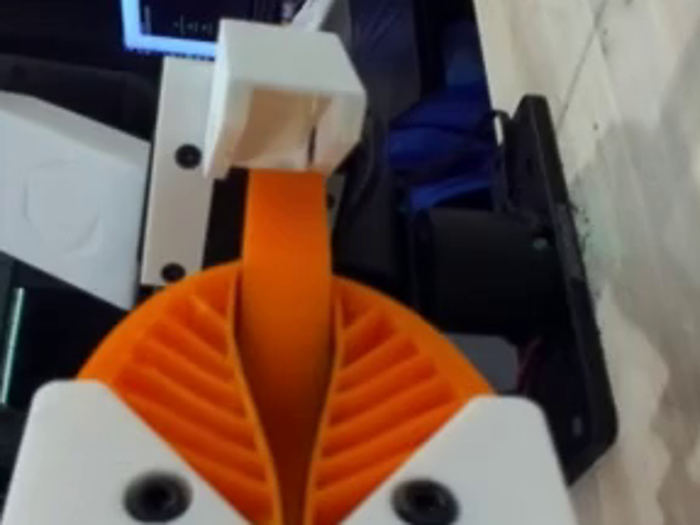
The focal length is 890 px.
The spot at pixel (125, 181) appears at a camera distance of 11.4 inches.
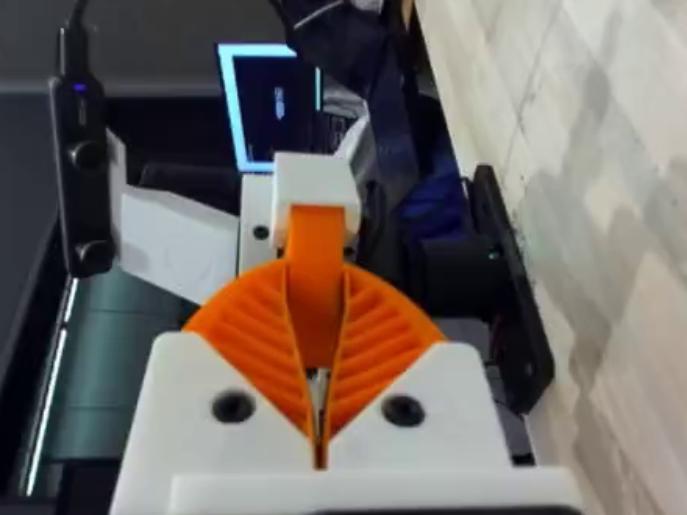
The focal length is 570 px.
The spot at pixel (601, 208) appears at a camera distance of 12.4 inches.
